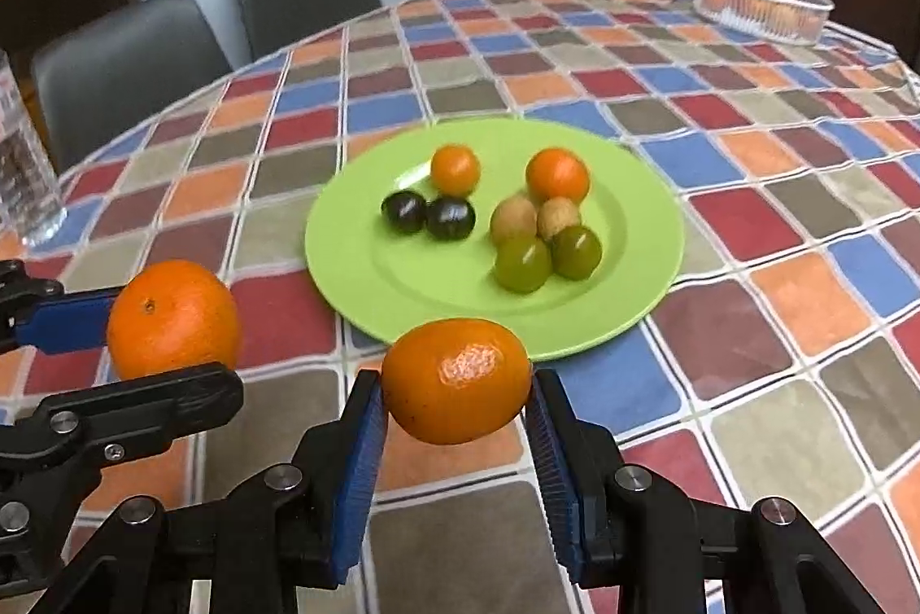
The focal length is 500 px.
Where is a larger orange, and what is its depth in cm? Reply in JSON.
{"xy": [455, 379], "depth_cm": 10.9}
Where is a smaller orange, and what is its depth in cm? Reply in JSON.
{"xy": [555, 173], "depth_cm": 28.5}
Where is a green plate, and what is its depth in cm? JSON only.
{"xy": [383, 279], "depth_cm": 26.1}
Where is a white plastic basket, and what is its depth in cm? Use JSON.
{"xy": [744, 0], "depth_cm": 62.8}
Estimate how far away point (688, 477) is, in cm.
17.7
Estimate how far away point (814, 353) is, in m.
0.21
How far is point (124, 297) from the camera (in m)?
0.11
